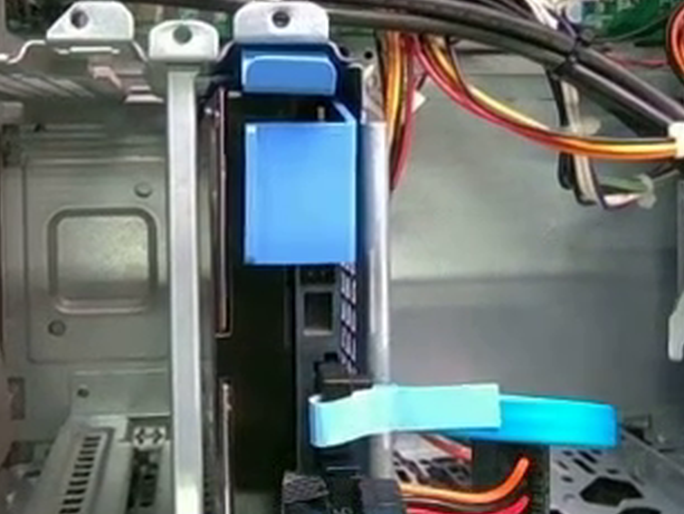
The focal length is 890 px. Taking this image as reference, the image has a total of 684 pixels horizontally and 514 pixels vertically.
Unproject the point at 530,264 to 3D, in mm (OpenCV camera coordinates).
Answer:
(71, 2, 341)

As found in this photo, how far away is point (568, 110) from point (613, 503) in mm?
126

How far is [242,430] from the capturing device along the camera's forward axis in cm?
17.1

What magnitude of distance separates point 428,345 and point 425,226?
0.04 metres

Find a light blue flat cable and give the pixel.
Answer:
(470,416)

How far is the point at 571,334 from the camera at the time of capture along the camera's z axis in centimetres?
34.6

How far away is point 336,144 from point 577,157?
13.1cm

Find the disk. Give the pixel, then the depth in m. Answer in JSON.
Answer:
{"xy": [298, 202], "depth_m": 0.162}

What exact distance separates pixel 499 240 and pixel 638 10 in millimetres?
98

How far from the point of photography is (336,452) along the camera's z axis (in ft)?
0.57

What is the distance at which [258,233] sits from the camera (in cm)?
16.1

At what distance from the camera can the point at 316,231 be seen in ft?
0.54

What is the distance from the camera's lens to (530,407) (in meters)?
0.17

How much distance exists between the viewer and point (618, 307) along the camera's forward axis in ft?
1.14

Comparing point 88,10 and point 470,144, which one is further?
point 470,144

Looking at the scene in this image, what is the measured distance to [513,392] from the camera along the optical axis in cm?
34.4

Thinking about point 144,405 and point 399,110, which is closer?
point 399,110

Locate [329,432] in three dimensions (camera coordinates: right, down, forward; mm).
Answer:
(-2, 30, 158)
